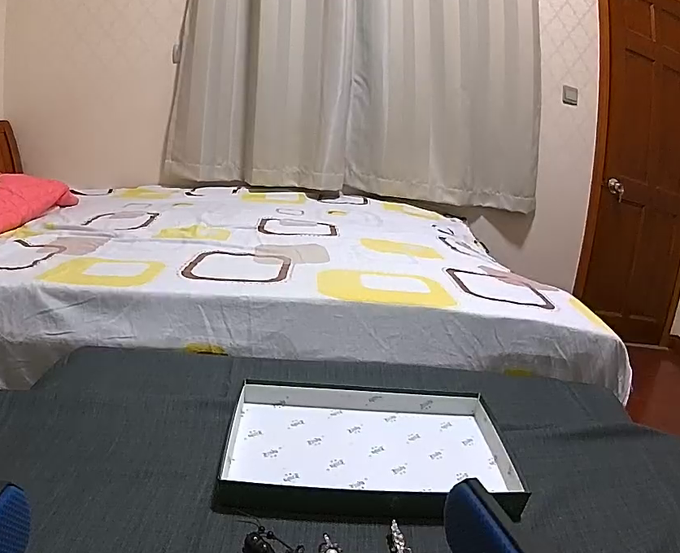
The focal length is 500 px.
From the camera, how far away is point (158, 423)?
0.575m

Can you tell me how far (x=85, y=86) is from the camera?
205.9 cm

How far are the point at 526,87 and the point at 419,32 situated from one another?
554mm

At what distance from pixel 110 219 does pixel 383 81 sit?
127.9cm

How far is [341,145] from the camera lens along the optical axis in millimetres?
2155

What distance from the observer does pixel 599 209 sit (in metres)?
2.362

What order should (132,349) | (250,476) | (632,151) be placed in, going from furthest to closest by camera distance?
(632,151) → (132,349) → (250,476)

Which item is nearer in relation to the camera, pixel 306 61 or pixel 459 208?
pixel 306 61

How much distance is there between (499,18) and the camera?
6.682 feet

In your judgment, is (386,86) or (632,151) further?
(632,151)

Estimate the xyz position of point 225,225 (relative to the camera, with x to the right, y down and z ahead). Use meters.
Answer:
(-0.334, -0.156, 1.463)

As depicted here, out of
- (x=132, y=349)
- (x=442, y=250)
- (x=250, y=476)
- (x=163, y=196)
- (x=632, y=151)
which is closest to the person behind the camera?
(x=250, y=476)

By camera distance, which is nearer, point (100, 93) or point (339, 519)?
point (339, 519)

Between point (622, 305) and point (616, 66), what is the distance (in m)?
1.281

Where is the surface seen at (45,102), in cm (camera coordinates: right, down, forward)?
(-137.7, -91.1, 204.9)

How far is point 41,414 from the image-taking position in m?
0.546

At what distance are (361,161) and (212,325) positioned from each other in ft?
4.932

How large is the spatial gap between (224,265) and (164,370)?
371mm

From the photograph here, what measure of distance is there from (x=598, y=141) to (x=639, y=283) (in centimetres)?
82.2

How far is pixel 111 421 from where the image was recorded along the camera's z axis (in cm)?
56.1

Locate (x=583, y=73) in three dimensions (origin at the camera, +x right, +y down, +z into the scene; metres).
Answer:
(1.267, -1.040, 2.185)

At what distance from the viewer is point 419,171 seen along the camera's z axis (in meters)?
2.178

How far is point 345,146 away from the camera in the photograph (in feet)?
7.124
